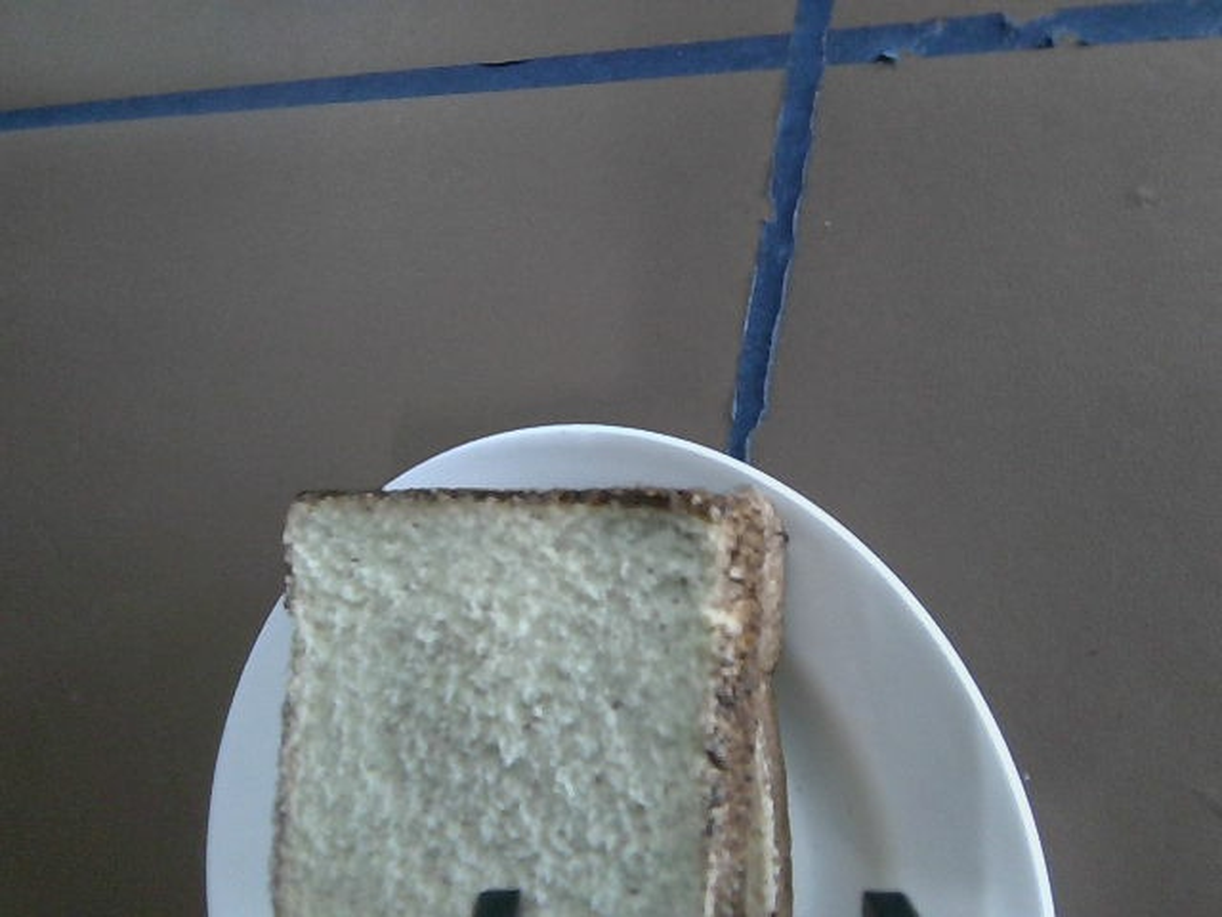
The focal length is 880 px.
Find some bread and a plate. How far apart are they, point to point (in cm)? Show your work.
Bread: at (527, 707), depth ≈ 16.2 cm
Plate: at (905, 788), depth ≈ 17.4 cm
Gap in the image plane ≈ 7.6 cm
Depth gap = 17.4 - 16.2 = 1.2 cm
Straight-line distance = sqrt(gap in the image plane^2 + depth gap^2) = sqrt(7.6^2 + 1.2^2) = 7.7 cm
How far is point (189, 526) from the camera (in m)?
0.301
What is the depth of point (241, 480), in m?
0.294
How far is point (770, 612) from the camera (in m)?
0.177
